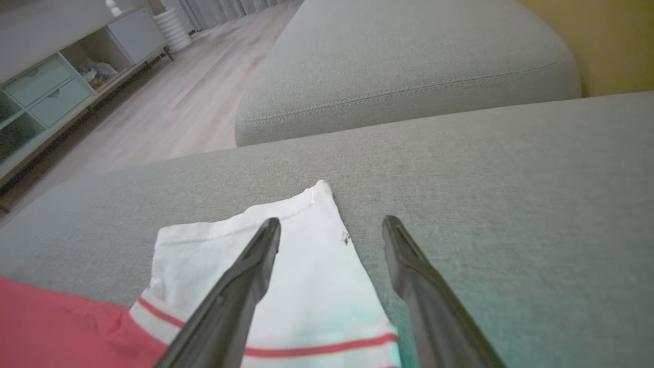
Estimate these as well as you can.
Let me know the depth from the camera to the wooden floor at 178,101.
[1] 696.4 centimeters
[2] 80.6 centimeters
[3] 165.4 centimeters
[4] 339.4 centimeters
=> 3
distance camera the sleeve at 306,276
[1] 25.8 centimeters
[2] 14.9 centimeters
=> 2
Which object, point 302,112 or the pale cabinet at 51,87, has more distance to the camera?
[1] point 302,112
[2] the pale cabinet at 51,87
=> 2
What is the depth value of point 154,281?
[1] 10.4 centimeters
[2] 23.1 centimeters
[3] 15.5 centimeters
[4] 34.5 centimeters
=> 3
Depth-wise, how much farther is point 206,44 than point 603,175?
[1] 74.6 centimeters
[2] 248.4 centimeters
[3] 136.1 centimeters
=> 2
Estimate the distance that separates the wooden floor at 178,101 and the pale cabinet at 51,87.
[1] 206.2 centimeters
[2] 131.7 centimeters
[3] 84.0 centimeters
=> 3
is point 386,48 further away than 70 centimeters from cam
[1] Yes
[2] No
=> 2
